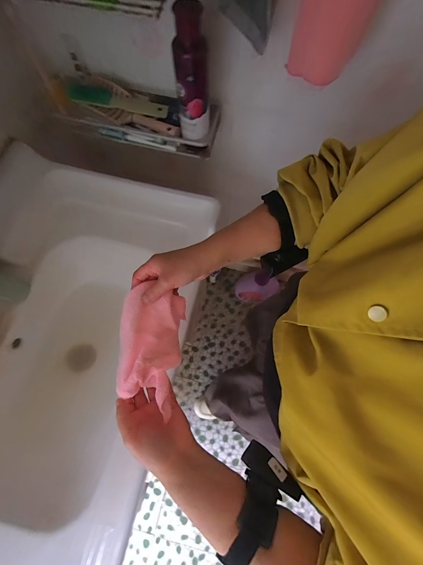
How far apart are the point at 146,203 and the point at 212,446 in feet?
3.523

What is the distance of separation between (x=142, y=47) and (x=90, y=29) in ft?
0.359

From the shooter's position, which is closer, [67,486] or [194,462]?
[194,462]

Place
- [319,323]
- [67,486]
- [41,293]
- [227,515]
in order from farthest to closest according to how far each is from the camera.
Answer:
[41,293], [67,486], [227,515], [319,323]

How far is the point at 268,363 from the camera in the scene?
0.387 m

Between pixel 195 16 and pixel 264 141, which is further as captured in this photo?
pixel 264 141

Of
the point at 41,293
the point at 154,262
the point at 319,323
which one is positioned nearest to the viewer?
the point at 319,323

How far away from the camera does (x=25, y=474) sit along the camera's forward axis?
48.5 cm

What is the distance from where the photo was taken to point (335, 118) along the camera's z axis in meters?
0.541

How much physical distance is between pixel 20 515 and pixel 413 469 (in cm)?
60.5

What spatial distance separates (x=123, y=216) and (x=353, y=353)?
1.824 ft

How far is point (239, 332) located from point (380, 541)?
1154mm

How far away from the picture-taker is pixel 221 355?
4.191 ft

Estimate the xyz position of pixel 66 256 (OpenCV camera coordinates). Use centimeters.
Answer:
(-33.6, -5.9, 59.1)

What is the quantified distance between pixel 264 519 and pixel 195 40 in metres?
0.644

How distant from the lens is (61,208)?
56.9 centimetres

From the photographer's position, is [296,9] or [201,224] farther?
[201,224]

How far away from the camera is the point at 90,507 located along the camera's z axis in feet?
1.591

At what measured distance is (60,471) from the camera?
51.4 cm

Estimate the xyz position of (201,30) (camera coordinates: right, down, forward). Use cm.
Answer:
(-1.5, -38.4, 39.0)

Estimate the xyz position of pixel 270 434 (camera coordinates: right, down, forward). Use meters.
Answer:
(0.089, 0.228, 0.383)

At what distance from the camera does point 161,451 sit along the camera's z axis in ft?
0.943

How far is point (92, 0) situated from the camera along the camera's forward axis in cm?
37.1
